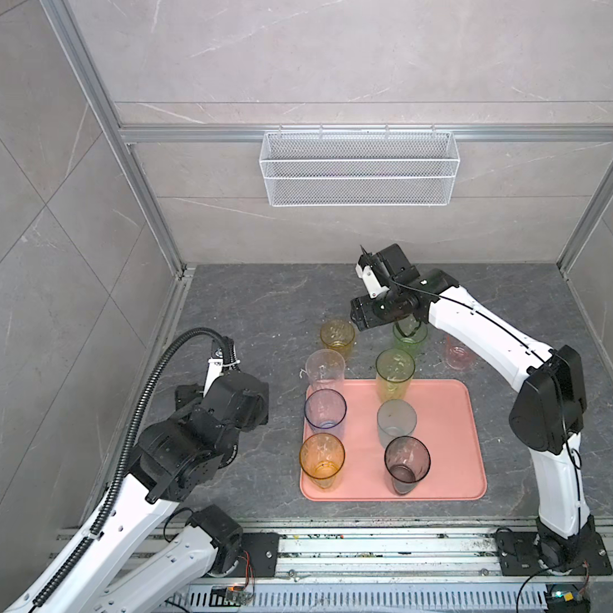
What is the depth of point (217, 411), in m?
0.497
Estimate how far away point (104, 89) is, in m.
0.868
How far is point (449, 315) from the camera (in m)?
0.613
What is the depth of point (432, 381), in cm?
98.6
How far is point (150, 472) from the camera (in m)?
0.446
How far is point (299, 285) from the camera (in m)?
1.193
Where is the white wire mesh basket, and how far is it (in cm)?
(300, 175), 90.4 cm
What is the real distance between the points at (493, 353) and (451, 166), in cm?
51.1
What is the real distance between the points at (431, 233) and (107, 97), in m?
0.854
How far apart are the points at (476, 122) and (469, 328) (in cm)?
58.3
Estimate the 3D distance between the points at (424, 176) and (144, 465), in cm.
75.3
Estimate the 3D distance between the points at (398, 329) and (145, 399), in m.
0.462
